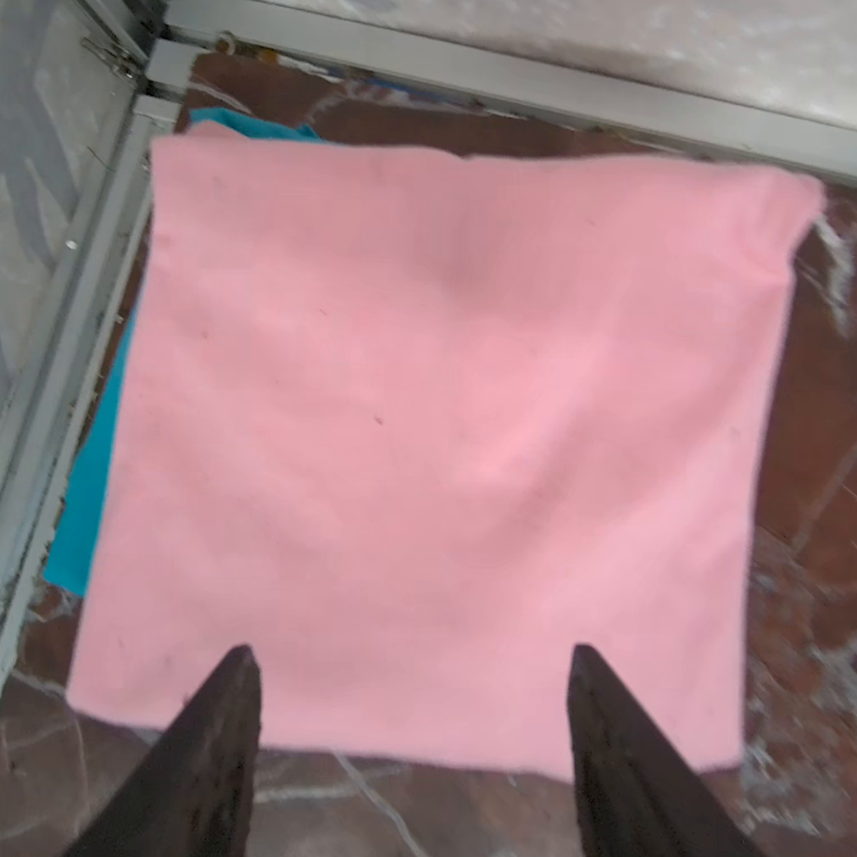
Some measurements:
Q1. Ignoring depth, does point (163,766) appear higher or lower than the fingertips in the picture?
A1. Lower

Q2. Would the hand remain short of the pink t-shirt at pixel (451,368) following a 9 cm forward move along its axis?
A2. Yes

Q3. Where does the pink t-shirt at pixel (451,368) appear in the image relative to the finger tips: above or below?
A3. Above

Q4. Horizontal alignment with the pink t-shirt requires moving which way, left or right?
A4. Right

